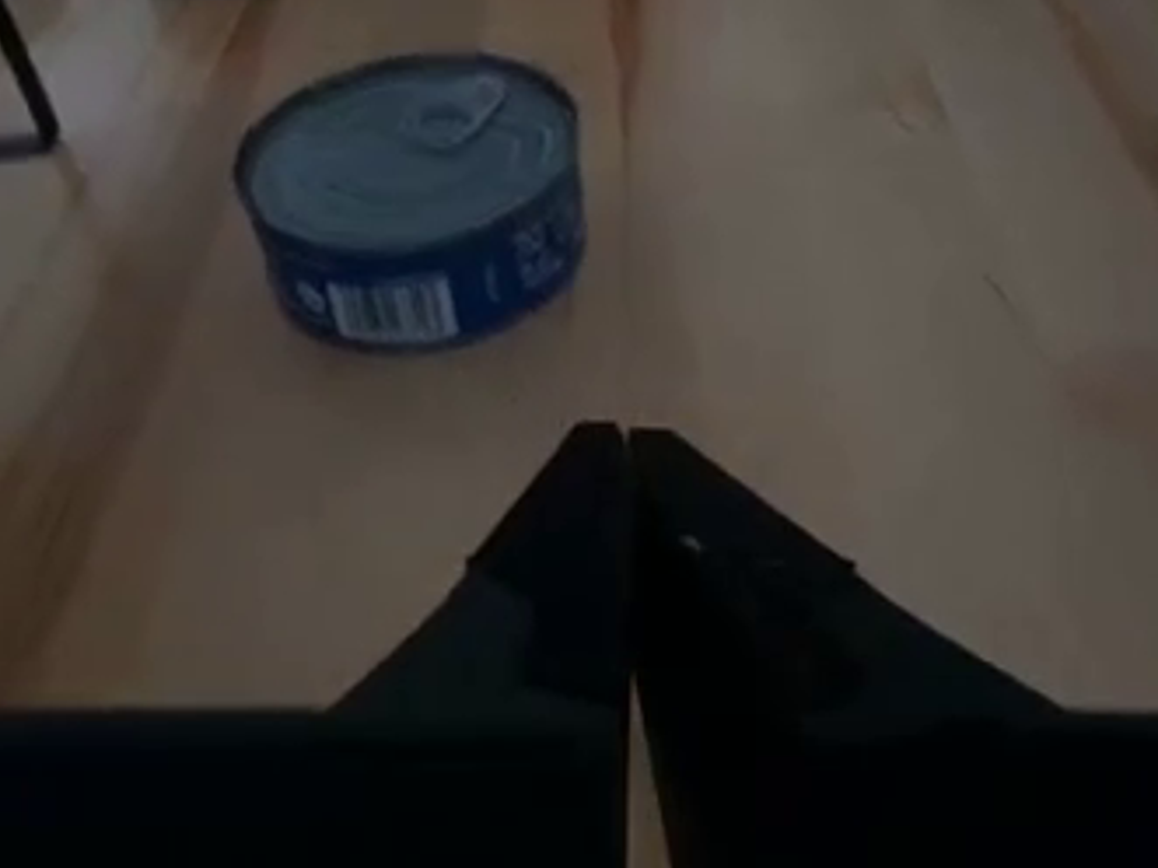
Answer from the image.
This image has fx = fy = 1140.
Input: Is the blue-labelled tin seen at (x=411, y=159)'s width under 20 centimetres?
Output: yes
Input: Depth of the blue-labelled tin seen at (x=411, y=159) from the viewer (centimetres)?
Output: 27.3
